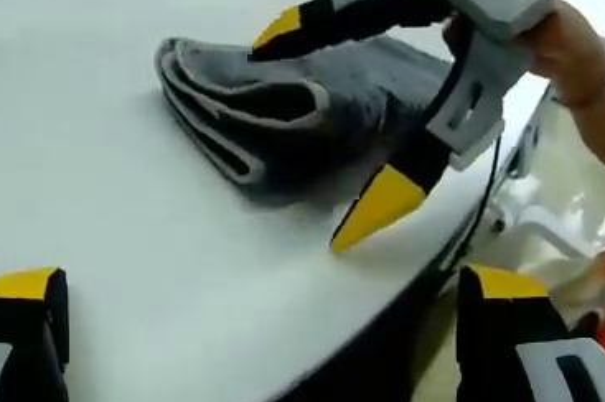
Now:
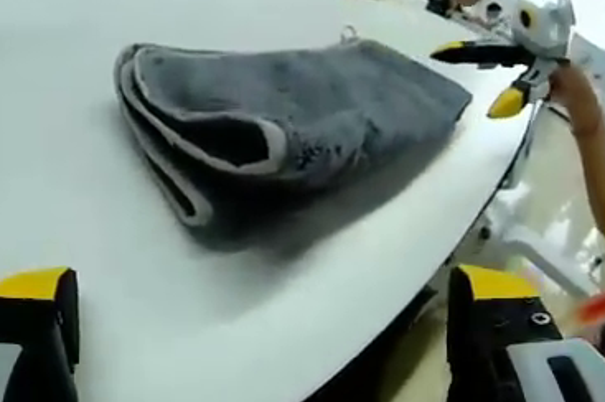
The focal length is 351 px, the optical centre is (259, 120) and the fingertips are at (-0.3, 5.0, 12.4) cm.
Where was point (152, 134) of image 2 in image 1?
[198, 110]
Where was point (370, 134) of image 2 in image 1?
[391, 103]
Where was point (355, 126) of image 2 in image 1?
[379, 94]
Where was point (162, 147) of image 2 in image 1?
[208, 120]
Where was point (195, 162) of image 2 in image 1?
[245, 125]
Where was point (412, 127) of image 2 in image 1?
[426, 102]
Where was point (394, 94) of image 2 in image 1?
[406, 78]
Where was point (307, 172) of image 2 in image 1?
[347, 125]
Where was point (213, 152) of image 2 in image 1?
[262, 114]
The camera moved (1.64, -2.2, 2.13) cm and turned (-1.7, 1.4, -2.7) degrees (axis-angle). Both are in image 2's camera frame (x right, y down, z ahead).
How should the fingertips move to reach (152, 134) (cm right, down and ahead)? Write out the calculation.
Same point in image 1: (198, 110)
Lens distortion: small
Corrected for the turn = (198, 110) rotated by (1.7, -1.4, 2.7) degrees = (190, 96)
Shift in x = 190 - 152 = 38 px
Pixels from centre = 190 - 259 = -69 px
Depth = (focal length * move right - pixels from centre * move ahead) / shift = (351 * 1.64 - (-69) * 2.13) / 38 = (575.64 - (-146.97)) / 38 = 722.61 / 38 = 19.0 cm
Right of the camera ~ -6.0 cm
Down from the camera ~ 0.8 cm
Offset = (right, down, depth) - fingertips = (-6.0, 0.8, 19.0) - (-0.3, 5.0, 12.4) = (-5.7, -4.2, 6.6) cm
Would closing now pinch that exact spot? no
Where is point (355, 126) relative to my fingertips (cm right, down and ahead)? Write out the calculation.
Same point in image 1: (379, 94)
Lens distortion: small
Corrected for the turn = (379, 94) rotated by (1.7, -1.4, 2.7) degrees = (371, 89)
Shift in y = 89 - 126 = -37 px
Pixels from centre = 89 - 120 = -31 px
Depth = (focal length * move down - pixels from centre * move ahead) / shift = (351 * (-2.2) - (-31) * 2.13) / (-37) = (-772.2 - (-66.03)) / (-37) = -706.17 / (-37) = 19.1 cm
Right of the camera = (x - centre x) * depth / focal length = (355 - 259) * 19.1 / 351 = 5.2 cm
Down from the camera = (y - centre y) * depth / focal length = (126 - 120) * 19.1 / 351 = 0.3 cm
Offset = (right, down, depth) - fingertips = (5.2, 0.3, 19.1) - (-0.3, 5.0, 12.4) = (5.5, -4.7, 6.7) cm
Would closing now pinch that exact spot? no
